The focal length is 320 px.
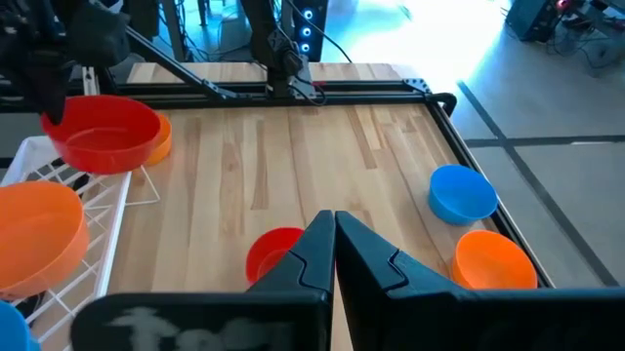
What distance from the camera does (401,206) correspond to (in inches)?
23.22

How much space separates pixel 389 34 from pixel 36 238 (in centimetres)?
320.2

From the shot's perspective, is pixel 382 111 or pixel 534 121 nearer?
pixel 382 111

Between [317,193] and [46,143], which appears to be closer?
[46,143]

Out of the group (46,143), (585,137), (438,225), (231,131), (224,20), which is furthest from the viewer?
(224,20)

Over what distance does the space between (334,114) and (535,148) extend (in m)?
1.986

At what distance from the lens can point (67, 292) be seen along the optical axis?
1.437 feet

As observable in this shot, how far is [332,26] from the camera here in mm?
3028

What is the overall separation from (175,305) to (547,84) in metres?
3.397

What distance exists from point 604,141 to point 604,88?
80.8 cm

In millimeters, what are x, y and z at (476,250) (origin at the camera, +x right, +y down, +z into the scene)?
(270, 125, 518)

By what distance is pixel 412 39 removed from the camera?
2.992 metres

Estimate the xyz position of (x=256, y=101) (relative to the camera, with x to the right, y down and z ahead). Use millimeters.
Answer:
(-126, -166, 729)

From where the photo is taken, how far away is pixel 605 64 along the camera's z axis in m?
2.756

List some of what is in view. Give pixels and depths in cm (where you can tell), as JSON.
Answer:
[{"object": "orange bowl", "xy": [160, 136]}, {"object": "red mini bowl", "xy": [103, 132], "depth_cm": 40.4}]

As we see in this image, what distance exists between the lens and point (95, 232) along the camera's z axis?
500 mm

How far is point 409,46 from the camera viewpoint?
2.905m

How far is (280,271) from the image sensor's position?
0.067 meters
